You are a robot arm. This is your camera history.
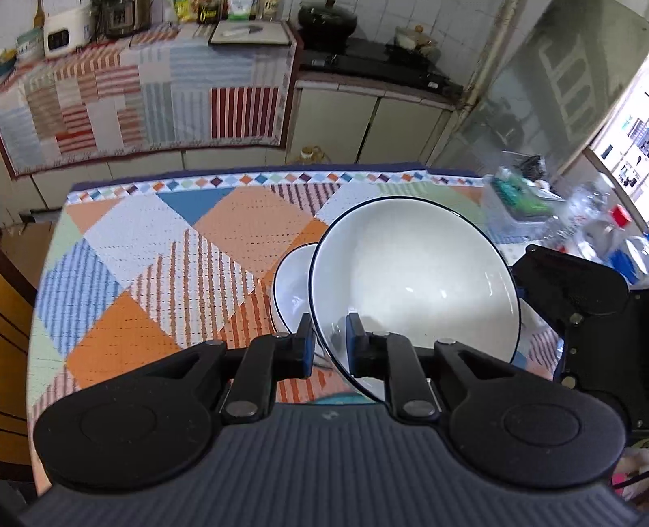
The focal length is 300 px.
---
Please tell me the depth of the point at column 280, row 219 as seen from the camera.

Close to 40 cm.

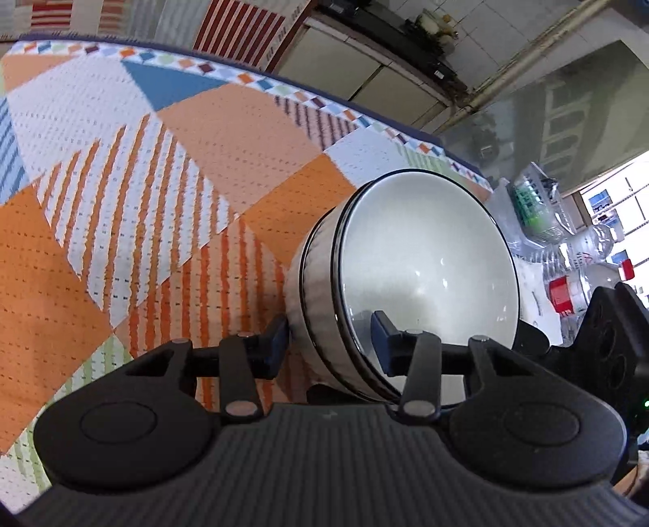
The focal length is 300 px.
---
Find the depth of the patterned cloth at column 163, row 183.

That's 19 cm.

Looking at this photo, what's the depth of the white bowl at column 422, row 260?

It's roughly 18 cm from the lens.

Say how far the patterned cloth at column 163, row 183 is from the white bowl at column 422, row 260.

About 18 cm, straight-line.

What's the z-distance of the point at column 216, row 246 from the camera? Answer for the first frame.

The point at column 216, row 246 sits about 36 cm away.

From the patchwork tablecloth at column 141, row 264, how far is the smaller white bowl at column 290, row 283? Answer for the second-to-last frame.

20 cm or so.

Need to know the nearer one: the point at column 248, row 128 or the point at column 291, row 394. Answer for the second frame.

The point at column 291, row 394 is closer to the camera.

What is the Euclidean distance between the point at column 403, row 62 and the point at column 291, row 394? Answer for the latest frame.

I'd say 120 cm.

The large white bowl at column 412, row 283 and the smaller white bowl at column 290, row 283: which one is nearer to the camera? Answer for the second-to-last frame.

Going with the large white bowl.

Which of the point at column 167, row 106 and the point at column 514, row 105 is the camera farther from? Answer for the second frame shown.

My answer is the point at column 514, row 105.

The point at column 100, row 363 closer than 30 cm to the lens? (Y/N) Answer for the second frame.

Y

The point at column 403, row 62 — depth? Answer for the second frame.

It's 99 cm away.

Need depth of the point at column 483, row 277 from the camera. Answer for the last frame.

Maybe 16 cm.

